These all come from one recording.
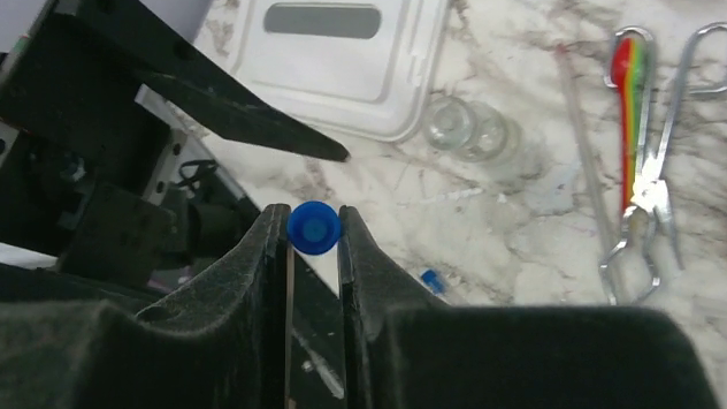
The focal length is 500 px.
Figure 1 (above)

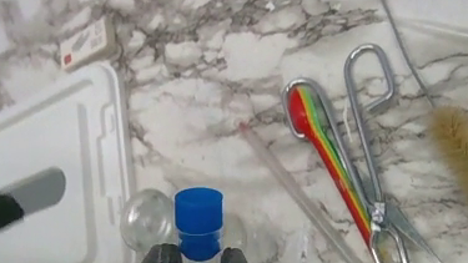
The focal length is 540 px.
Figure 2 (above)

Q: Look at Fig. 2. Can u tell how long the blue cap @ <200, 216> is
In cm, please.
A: It comes to about 2.0 cm.
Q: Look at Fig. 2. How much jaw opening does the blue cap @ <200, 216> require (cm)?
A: roughly 1.2 cm
